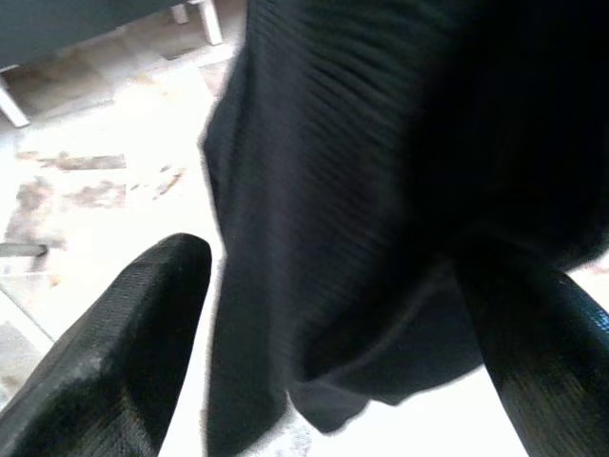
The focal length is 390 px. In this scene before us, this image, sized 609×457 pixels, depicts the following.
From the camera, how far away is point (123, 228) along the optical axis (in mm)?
957

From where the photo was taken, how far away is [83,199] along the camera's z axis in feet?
3.309

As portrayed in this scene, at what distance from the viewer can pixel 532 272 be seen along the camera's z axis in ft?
0.245

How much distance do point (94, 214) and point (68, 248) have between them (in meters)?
0.105

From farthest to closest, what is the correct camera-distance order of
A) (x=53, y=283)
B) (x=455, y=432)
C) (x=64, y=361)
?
(x=53, y=283)
(x=455, y=432)
(x=64, y=361)

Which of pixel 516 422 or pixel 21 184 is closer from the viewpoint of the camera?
pixel 516 422

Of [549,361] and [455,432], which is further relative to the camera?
[455,432]

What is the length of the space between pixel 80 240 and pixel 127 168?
0.783 feet

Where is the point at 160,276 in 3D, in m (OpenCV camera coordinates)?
(-0.027, 0.009, 0.072)

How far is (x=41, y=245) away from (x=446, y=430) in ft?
3.221

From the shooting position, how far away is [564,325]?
2.48 inches

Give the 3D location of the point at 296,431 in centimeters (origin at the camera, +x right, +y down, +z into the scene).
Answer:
(-1.8, 38.3, 72.3)

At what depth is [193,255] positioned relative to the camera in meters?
0.086

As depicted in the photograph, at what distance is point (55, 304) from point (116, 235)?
198mm

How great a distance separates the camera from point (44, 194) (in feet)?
3.351

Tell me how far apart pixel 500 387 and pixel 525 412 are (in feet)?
0.035

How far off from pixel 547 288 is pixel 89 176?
117.9 centimetres

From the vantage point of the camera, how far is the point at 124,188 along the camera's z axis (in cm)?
102.7

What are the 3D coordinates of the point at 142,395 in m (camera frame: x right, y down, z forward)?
(-0.026, 0.026, 0.061)

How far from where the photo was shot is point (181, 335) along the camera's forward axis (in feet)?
0.247

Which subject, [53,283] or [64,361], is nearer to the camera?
[64,361]

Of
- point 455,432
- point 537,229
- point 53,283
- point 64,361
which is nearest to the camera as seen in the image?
point 64,361

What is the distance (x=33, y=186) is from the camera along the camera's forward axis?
1038mm
